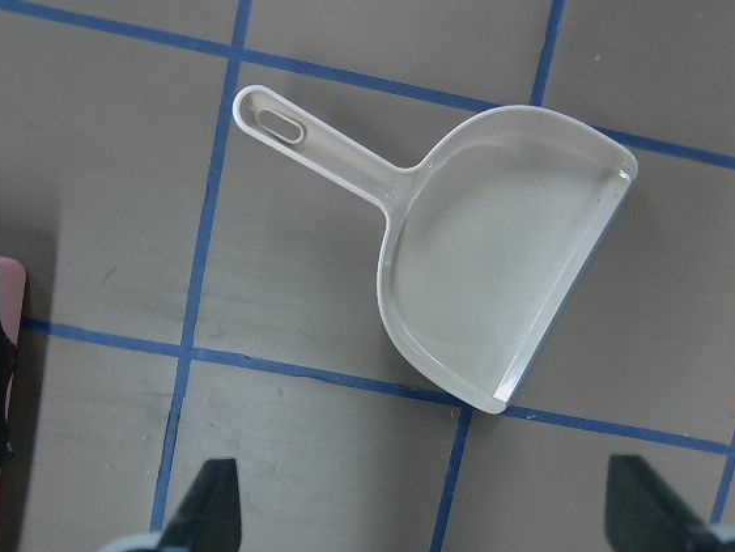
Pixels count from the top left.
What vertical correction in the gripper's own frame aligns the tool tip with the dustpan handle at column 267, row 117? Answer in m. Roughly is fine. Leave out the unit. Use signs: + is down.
-0.12
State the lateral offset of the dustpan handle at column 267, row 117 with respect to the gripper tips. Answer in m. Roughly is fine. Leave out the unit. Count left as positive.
0.10
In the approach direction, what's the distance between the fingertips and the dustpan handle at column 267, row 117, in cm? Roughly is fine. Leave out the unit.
33
